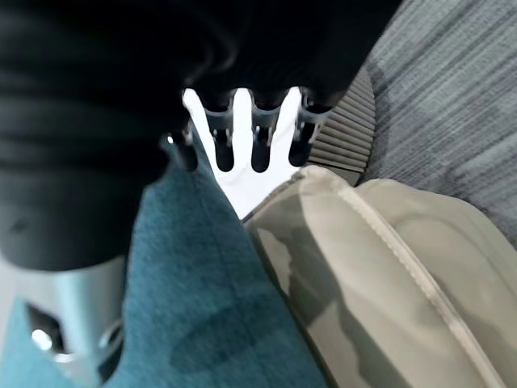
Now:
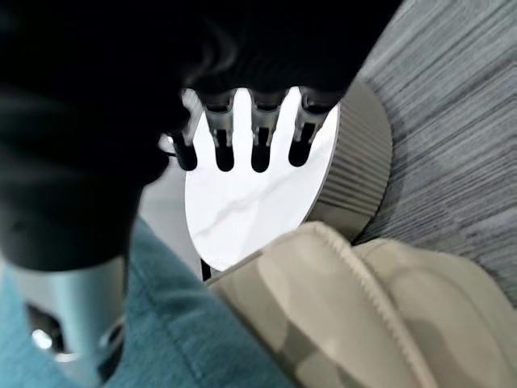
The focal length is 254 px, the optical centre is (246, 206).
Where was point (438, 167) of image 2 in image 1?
[421, 114]
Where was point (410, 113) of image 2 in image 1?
[388, 63]
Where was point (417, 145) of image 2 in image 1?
[398, 94]
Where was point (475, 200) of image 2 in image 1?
[460, 142]
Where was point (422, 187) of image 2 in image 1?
[408, 136]
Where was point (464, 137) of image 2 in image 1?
[444, 79]
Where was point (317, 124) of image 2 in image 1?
on the gripper
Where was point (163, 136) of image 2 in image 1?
on the gripper
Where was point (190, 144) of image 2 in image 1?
on the gripper
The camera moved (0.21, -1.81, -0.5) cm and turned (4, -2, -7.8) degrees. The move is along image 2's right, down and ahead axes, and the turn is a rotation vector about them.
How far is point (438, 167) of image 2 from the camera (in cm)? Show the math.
Same point in image 1: (421, 114)
Lens distortion: small
Corrected for the turn = (421, 114) rotated by (-4, 2, 7.8) degrees = (441, 157)
Disparity in y = 157 - 167 = -10 px
Pixels from centre = 157 - 206 = -49 px
Depth = (focal length * move down - pixels from centre * move ahead) / disparity = (254 * (-1.81) - (-49) * (-0.5)) / (-10) = (-459.74 - 24.5) / (-10) = -484.24 / (-10) = 48.4 cm
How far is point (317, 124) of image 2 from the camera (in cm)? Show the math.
Same point in image 1: it moves with the camera, so can't triangulate
Depth ≈ 12.4 cm
